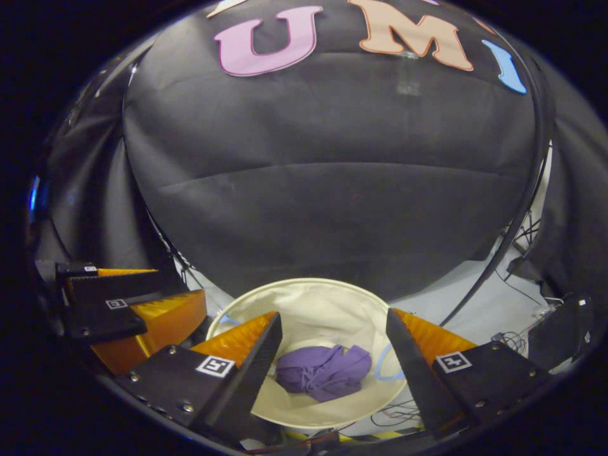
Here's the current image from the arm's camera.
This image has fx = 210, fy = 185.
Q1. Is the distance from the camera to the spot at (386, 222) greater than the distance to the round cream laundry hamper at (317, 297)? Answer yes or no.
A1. yes

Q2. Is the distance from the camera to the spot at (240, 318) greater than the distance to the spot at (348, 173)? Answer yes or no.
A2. no

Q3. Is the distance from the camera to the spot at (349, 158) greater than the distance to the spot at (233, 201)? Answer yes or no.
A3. no

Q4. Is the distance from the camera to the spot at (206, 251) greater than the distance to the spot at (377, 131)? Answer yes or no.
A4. yes

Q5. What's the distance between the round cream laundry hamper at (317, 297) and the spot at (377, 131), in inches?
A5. 18.5 in

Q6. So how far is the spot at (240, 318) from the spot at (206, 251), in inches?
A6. 14.2 in

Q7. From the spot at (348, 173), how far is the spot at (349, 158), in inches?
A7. 1.8 in

